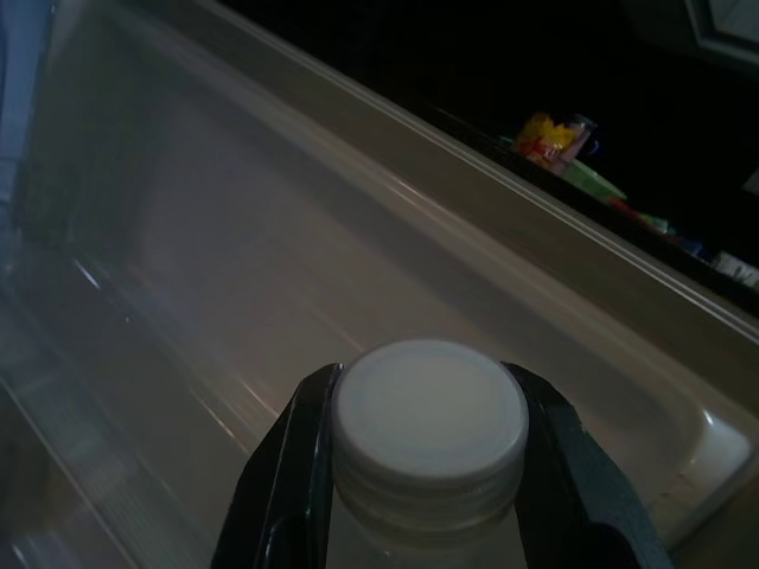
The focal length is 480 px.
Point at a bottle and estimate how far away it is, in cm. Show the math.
Pixel: (431, 414)
Opposite edges: (333, 454), (522, 455)
Apparent size = √((522 − 333)² + (455 − 454)²) = 189 px
Physical size ≈ 3.1 cm
Depth = focal length × physical size ÷ apparent size = 480 × 3.1 ÷ 189 = 7.9 cm
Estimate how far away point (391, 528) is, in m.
0.08
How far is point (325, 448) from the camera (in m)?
0.08
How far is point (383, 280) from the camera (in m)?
0.21
